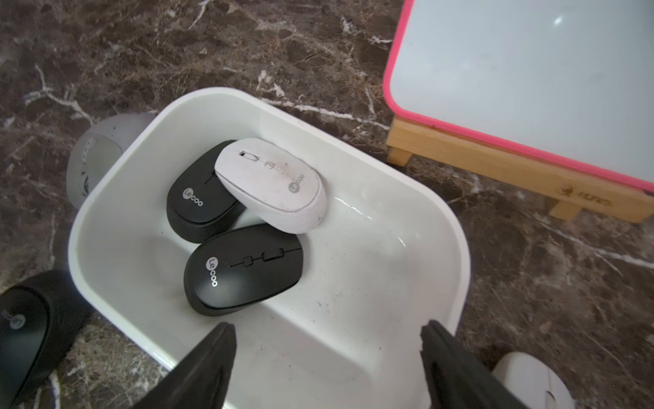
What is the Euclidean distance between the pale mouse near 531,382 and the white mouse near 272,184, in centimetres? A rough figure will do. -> About 23 centimetres.
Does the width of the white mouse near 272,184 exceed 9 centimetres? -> No.
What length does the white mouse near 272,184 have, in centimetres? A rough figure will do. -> Estimated 10 centimetres.
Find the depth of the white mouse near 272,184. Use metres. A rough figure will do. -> Maybe 0.18 metres.
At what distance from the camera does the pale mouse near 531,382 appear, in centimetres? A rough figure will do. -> It's 16 centimetres away.
